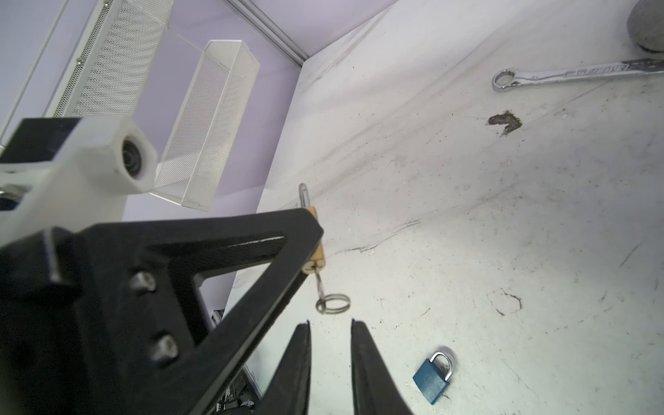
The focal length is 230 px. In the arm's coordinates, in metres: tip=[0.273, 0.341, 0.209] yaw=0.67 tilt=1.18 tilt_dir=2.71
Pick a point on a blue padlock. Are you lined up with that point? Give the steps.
Blue padlock: pixel (432, 381)
Going straight down, the gripper lands at: (325, 333)
Gap right in the picture ≈ -0.049 m, after correcting for the viewing angle (in raw pixels, the point is right of the landing spot)
Gap up in the picture ≈ -0.034 m
Picture right, in the arm's axes = (cos(yaw), sin(yaw)) = (cos(0.67), sin(0.67)) = (0.784, 0.621)
Picture up, in the arm's axes = (-sin(yaw), cos(yaw)) = (-0.621, 0.784)
Move = gap right × picture right + gap up × picture up = -0.049 × (0.784, 0.621) + (-0.034) × (-0.621, 0.784) = (-0.017, -0.057) m
New position = tip + move = (0.273, 0.341) + (-0.017, -0.057) = (0.256, 0.284) m
Distance to move = √((-0.017)² + (-0.057)²) = 0.059 m
Lined up (within 0.02 m)? 0.059 ≥ 0.02, so no
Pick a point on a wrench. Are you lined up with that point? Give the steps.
Wrench: pixel (510, 78)
Going straight down, the gripper lands at: (325, 333)
Gap right in the picture ≈ 0.097 m
Gap up in the picture ≈ 0.228 m
Picture right, in the arm's axes = (cos(yaw), sin(yaw)) = (cos(0.67), sin(0.67)) = (0.784, 0.621)
Picture up, in the arm's axes = (-sin(yaw), cos(yaw)) = (-0.621, 0.784)
Move = gap right × picture right + gap up × picture up = 0.097 × (0.784, 0.621) + 0.228 × (-0.621, 0.784) = (-0.066, 0.239) m
New position = tip + move = (0.273, 0.341) + (-0.066, 0.239) = (0.207, 0.580) m
Distance to move = √((-0.066)² + 0.239²) = 0.248 m
Lined up (within 0.02 m)? 0.248 ≥ 0.02, so no
